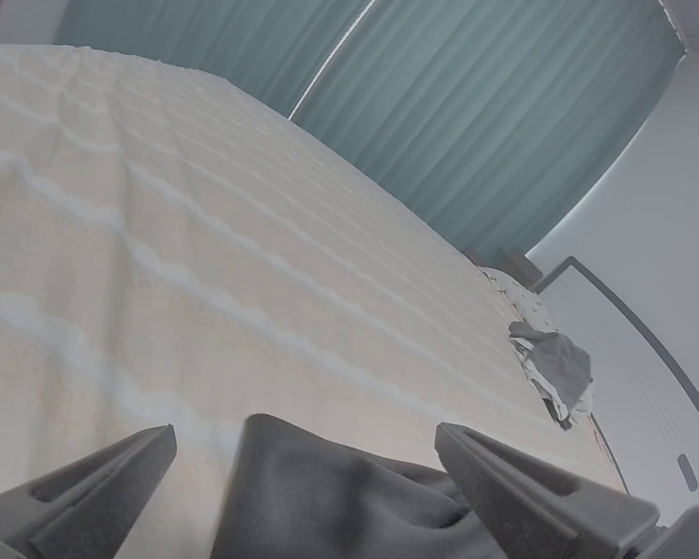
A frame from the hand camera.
Query: Checking: how far is the surface at (x=475, y=354) from my camera right now?
Result: About 42.5 centimetres.
Query: How far from the surface at (x=359, y=365) is the surface at (x=433, y=149)?
Result: About 155.6 centimetres.
Query: Depth of the surface at (x=444, y=342) from the viewer?
Result: About 36.4 centimetres.
Query: distance from camera to the surface at (x=228, y=438)?
Result: About 10.4 centimetres.
Query: Please tell me the depth of the surface at (x=468, y=70) as seen from the camera.
Result: About 124.6 centimetres.
Query: the surface at (x=433, y=149) vs the surface at (x=187, y=170), which is further away
Result: The surface at (x=433, y=149).
